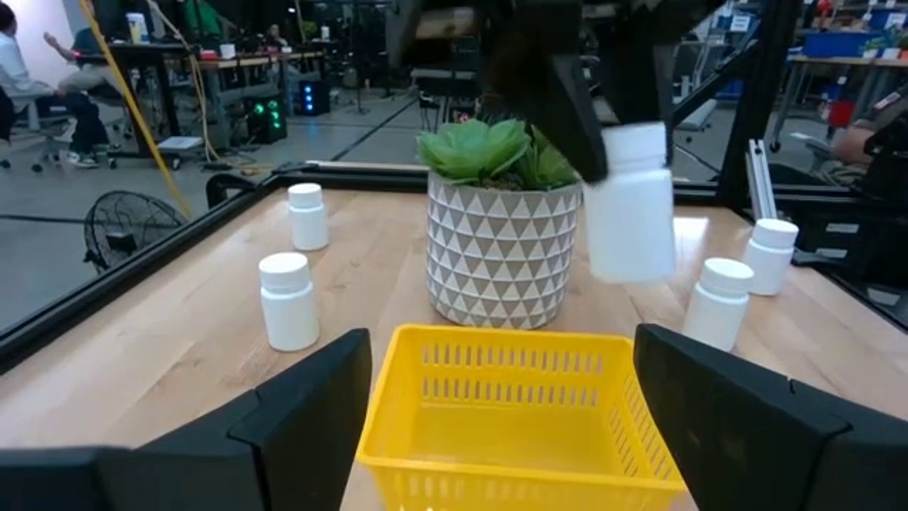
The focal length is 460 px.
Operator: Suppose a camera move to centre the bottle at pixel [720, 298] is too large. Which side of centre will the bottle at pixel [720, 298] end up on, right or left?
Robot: left
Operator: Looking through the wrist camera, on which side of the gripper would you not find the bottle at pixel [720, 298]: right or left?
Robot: left
